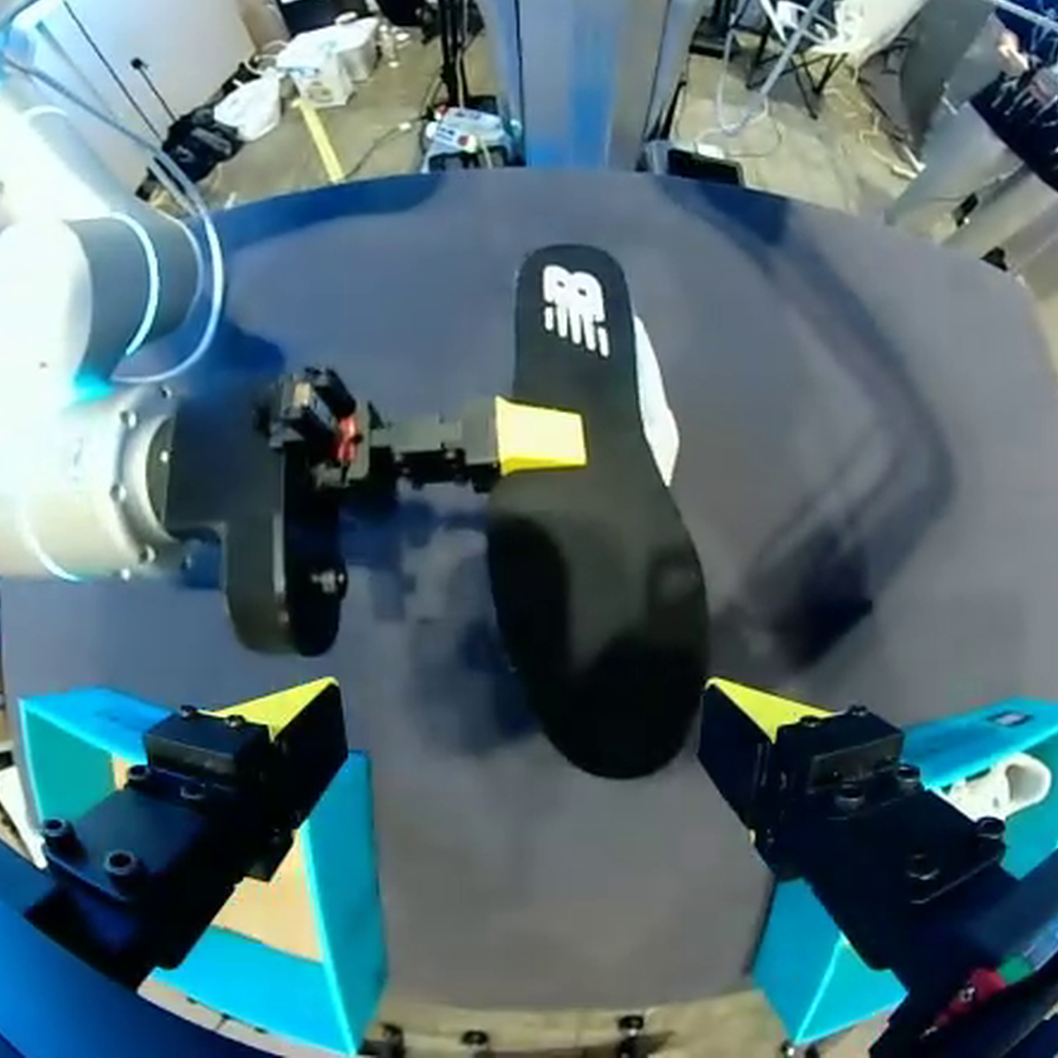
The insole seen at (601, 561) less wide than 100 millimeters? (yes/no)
yes
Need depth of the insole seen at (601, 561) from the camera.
200 millimeters
